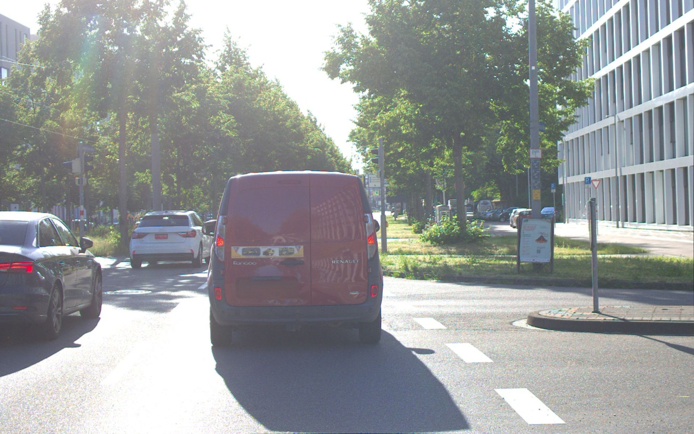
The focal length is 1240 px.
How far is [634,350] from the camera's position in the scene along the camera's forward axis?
473 inches

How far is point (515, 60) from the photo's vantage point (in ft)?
121

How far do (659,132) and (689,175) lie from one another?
8378mm

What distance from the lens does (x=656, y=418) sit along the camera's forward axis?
8.49 metres

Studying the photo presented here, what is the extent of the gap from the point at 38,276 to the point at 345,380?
12.4ft

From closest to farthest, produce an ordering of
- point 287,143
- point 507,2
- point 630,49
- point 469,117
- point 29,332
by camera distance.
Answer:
point 29,332 < point 469,117 < point 507,2 < point 287,143 < point 630,49

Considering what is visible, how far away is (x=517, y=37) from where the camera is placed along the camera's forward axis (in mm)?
38393

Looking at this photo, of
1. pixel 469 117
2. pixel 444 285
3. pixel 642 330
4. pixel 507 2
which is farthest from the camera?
pixel 507 2

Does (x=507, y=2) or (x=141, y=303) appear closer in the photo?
(x=141, y=303)

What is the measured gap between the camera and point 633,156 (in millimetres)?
78397

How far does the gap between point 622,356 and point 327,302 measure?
2.82m

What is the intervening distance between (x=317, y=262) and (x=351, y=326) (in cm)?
68

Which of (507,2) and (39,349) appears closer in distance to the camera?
(39,349)

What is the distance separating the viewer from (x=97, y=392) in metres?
9.92

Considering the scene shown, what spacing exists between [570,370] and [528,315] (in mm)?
5036

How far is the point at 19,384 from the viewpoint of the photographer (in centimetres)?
1013

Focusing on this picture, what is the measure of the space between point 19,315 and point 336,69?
97.1ft

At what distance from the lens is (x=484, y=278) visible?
80.0 ft

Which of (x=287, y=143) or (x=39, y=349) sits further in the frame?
(x=287, y=143)

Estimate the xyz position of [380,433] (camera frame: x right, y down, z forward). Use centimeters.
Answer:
(23, 142, 805)

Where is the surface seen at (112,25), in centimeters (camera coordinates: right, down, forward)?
(-737, -589, 3931)

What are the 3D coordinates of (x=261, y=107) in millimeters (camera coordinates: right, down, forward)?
(-4031, -5080, 60160)

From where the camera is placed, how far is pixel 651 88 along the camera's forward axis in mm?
72976
